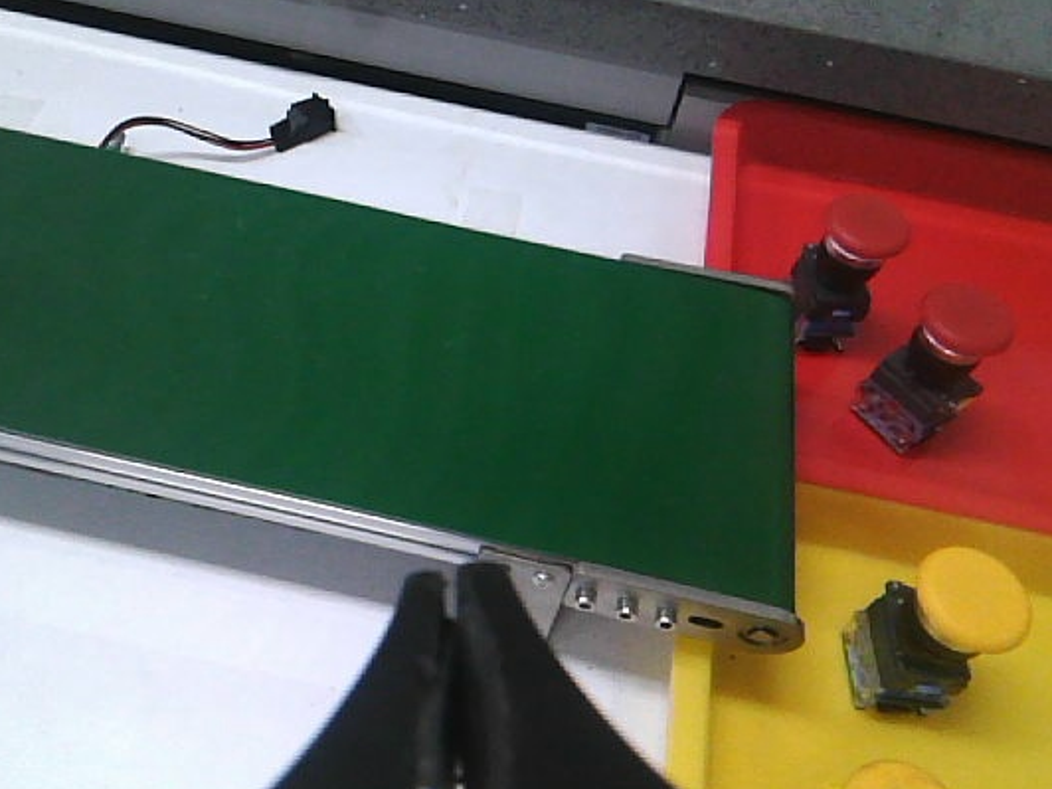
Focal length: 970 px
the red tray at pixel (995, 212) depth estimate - 56.1 centimetres.
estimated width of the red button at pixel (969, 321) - 3.7 centimetres.
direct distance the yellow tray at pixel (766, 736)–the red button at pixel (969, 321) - 18.8 centimetres.
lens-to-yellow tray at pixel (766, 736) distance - 37.6 centimetres.
